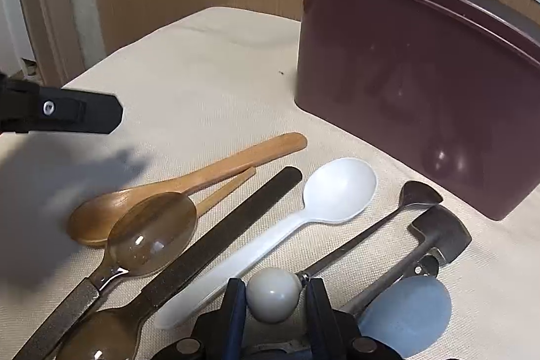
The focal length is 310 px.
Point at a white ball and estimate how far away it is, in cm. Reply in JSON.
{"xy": [274, 294], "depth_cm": 11.7}
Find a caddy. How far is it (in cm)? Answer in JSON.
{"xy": [435, 96], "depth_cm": 14.0}
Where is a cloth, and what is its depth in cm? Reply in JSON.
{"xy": [500, 319], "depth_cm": 12.1}
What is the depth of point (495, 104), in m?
0.118
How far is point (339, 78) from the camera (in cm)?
17.2
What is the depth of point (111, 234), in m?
0.129
